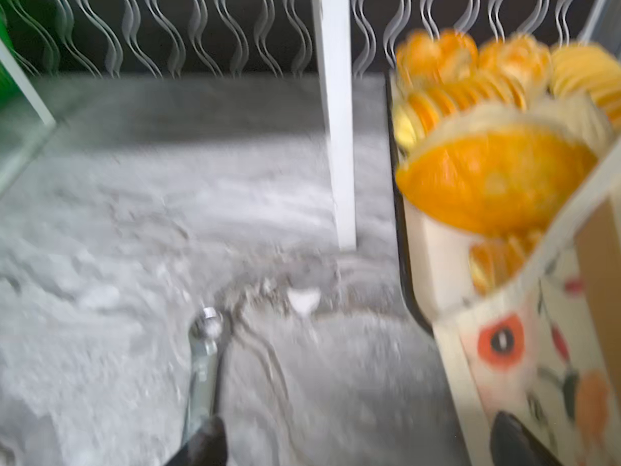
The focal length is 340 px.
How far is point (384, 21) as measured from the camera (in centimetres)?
40.9

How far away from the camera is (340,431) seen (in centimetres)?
16.6

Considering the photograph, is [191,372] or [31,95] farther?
[31,95]

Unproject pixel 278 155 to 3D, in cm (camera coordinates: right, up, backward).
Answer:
(-2.7, 6.6, -32.2)

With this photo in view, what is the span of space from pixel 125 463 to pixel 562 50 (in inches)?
18.93

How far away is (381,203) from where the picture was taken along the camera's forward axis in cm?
26.7

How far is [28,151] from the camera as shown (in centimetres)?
35.5

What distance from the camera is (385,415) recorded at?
0.167 metres

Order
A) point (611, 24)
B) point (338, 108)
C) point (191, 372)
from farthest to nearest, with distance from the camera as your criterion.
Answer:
point (611, 24), point (191, 372), point (338, 108)

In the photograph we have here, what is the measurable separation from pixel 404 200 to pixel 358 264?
0.201 ft

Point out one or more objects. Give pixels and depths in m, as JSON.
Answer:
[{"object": "wrench", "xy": [203, 367], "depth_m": 0.197}]

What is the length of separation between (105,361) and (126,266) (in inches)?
2.52

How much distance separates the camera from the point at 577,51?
32.1cm

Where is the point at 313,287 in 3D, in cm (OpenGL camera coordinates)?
(0.3, -3.3, -22.3)

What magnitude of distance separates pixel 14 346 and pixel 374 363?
205mm

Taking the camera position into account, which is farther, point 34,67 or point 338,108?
point 34,67

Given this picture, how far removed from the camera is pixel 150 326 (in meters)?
0.218

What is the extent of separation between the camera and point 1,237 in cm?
28.3
